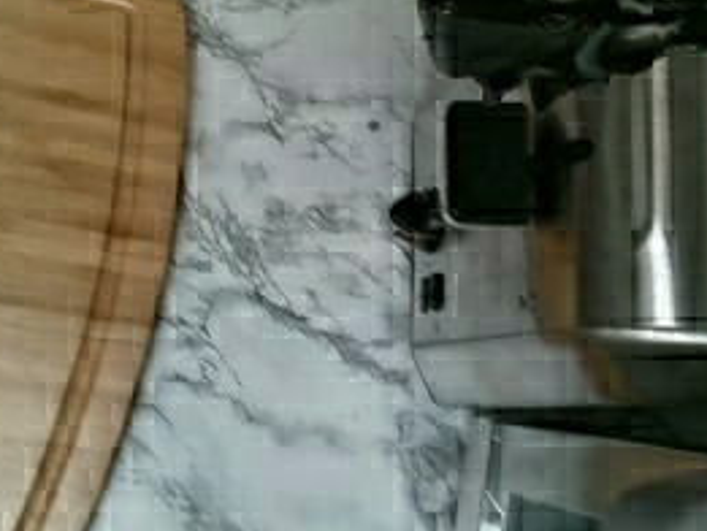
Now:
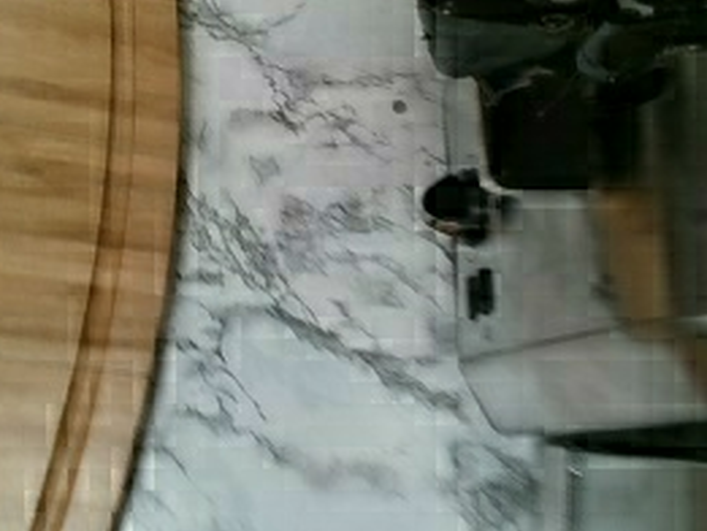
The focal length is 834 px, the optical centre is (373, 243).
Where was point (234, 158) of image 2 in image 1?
[227, 163]
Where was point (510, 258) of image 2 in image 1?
[460, 267]
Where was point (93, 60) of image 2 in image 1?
[109, 74]
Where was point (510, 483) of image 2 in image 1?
[443, 446]
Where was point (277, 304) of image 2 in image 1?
[257, 290]
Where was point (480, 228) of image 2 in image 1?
[437, 239]
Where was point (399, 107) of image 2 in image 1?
[373, 125]
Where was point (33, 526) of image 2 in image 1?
[42, 466]
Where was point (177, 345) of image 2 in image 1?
[169, 321]
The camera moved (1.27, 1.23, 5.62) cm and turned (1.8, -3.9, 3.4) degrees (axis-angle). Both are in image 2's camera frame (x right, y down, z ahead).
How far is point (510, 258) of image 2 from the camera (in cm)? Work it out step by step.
Same point in image 1: (460, 267)
Lens distortion: small
Without the rotation = (460, 267) rotated by (-1.8, 3.9, -3.4) degrees = (520, 287)
Disparity in y = 287 - 258 = 29 px
Pixels from centre = 287 - 243 = 44 px
Depth = (focal length * move down - pixels from centre * move ahead) / disparity = (834 * 1.23 - 44 * 5.62) / 29 = (1025.82 - 247.28) / 29 = 778.54 / 29 = 26.8 cm
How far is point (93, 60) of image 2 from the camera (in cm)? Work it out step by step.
Same point in image 1: (109, 74)
Lens distortion: small
Without the rotation = (109, 74) rotated by (-1.8, 3.9, -3.4) degrees = (163, 118)
Disparity in x = 163 - 93 = 70 px
Pixels from centre = 163 - 373 = -210 px
Depth = (focal length * move right - pixels from centre * move ahead) / disparity = (834 * 1.27 - (-210) * 5.62) / 70 = (1059.18 - (-1180.2)) / 70 = 2239.38 / 70 = 32.0 cm
